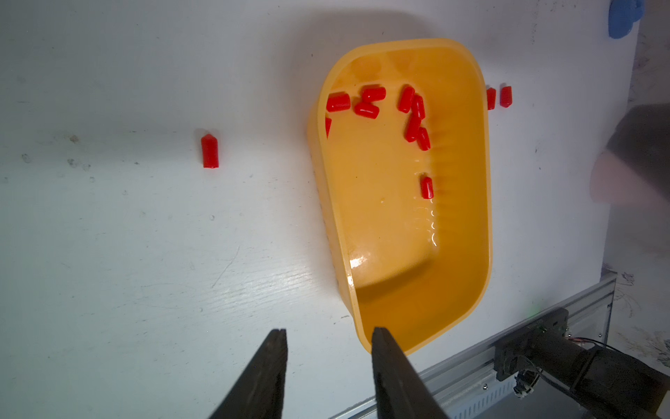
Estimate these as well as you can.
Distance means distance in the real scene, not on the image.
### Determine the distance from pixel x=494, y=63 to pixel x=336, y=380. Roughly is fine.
The distance separating pixel x=494, y=63 and pixel x=336, y=380 is roughly 408 mm.

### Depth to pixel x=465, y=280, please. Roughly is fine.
The range from the camera to pixel x=465, y=280 is 261 mm.

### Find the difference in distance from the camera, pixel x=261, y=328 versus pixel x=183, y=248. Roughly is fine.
Seen from the camera, pixel x=261, y=328 lies further off than pixel x=183, y=248 by about 36 mm.

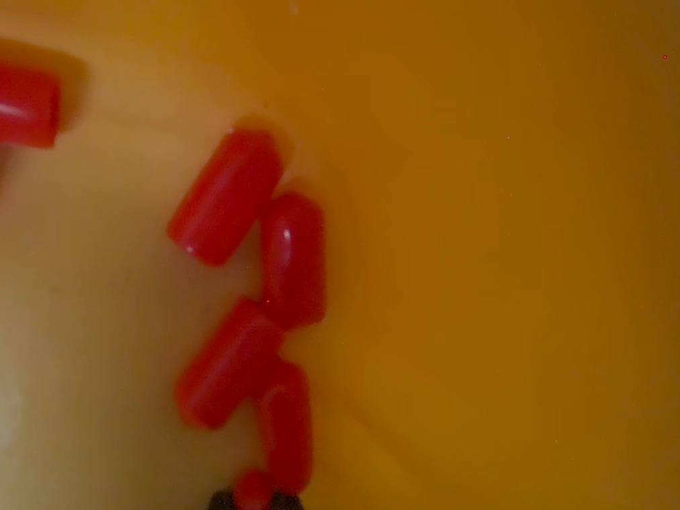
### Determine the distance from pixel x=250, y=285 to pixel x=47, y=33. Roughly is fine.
The distance separating pixel x=250, y=285 and pixel x=47, y=33 is roughly 53 mm.

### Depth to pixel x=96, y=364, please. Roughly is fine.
The range from the camera to pixel x=96, y=364 is 76 mm.

